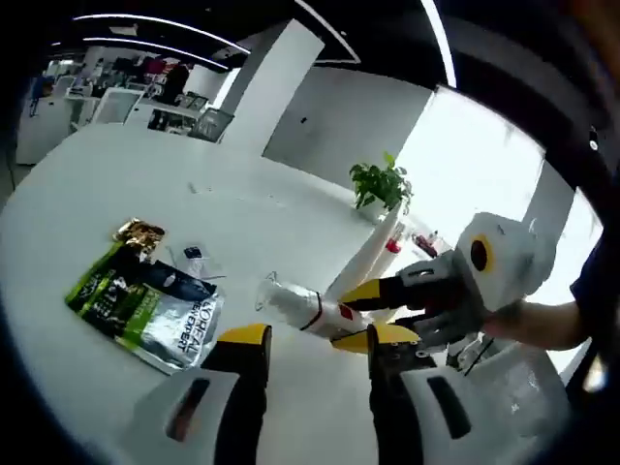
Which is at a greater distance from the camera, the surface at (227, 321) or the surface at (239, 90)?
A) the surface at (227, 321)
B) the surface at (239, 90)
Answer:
B
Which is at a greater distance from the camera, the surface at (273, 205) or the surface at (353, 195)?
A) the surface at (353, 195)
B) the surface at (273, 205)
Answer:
A
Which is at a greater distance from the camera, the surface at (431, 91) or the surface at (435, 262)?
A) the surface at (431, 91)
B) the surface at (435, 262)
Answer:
A
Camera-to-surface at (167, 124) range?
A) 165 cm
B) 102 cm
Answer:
A
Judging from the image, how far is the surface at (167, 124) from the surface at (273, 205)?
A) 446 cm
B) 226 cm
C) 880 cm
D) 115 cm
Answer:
B
